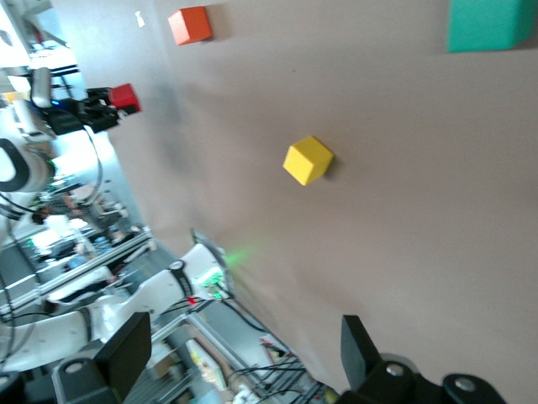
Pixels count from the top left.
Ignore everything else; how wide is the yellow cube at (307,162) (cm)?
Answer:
About 6.7cm.
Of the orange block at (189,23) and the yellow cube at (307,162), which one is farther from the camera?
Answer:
The orange block.
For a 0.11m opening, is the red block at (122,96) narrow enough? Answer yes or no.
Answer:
Yes.
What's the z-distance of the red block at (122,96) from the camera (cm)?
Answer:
About 73.8cm.
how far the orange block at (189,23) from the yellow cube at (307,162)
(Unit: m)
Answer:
About 0.327m.
